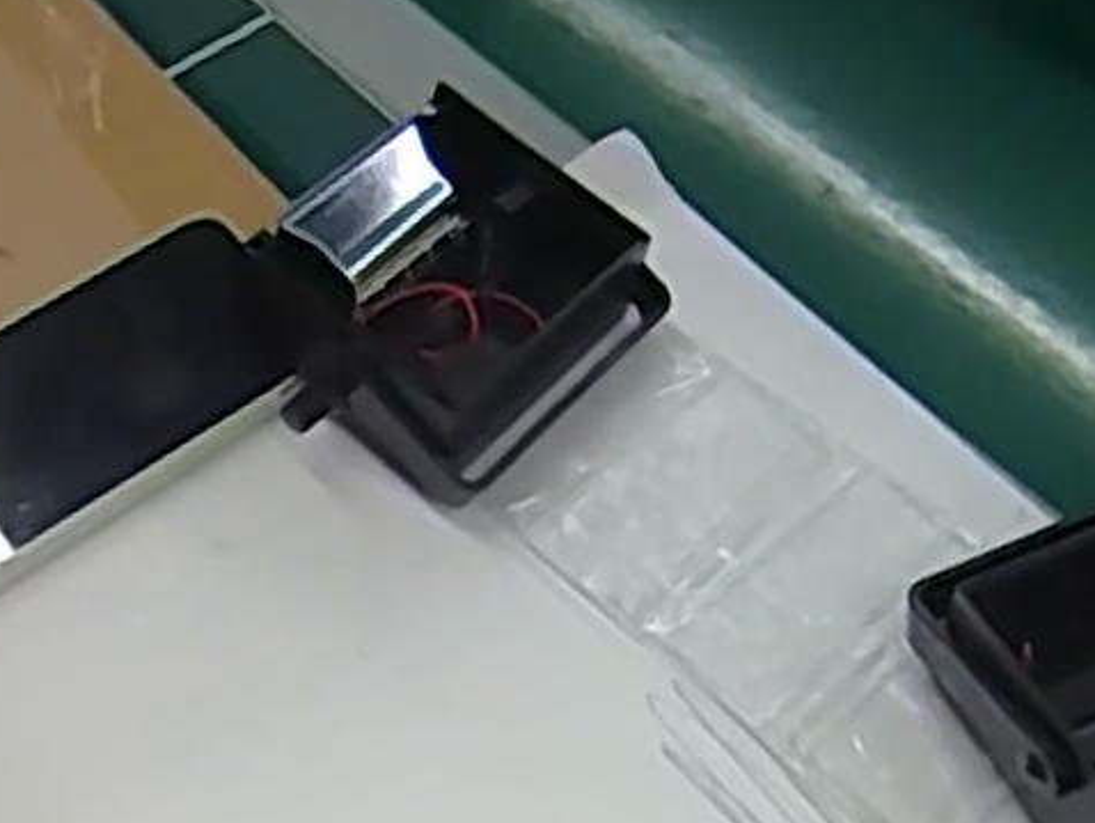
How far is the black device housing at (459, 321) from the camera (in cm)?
46.0
